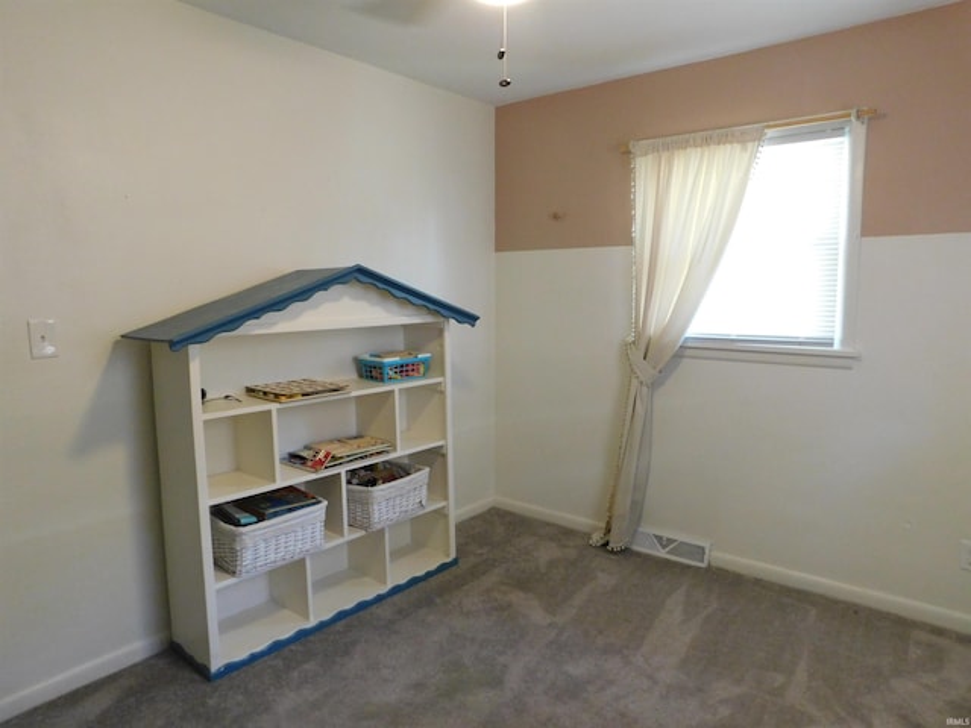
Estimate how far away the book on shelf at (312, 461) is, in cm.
240.4
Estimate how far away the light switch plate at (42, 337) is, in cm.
191.3
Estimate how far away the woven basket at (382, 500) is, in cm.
253.1
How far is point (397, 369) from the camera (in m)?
2.684
